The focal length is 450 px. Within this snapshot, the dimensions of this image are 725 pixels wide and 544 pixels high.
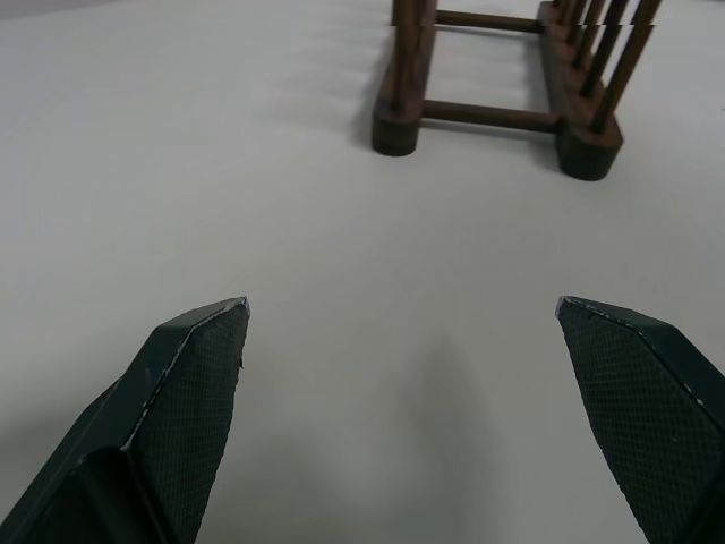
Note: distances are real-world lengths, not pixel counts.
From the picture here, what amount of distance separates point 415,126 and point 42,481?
0.678ft

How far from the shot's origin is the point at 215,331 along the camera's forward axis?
8.3 cm

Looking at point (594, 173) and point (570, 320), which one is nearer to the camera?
point (570, 320)

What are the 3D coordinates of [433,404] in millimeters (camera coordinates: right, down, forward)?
(20, 38, 131)

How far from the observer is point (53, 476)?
5.4 centimetres

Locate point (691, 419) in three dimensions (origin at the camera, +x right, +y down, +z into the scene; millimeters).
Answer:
(46, 20, 61)

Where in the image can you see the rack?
[497,107]

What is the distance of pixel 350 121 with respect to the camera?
0.811 ft

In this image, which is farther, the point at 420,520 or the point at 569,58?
the point at 569,58

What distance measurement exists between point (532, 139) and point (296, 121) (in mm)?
130

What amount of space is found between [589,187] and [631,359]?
0.162m

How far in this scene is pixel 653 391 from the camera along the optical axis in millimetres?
69

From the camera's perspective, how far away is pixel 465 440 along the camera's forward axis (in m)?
0.123

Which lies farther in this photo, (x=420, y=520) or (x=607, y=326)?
(x=420, y=520)

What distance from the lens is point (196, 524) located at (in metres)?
0.071

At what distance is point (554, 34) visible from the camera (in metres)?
0.311

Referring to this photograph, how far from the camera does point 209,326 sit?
80 millimetres

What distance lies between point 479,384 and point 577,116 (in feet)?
0.538
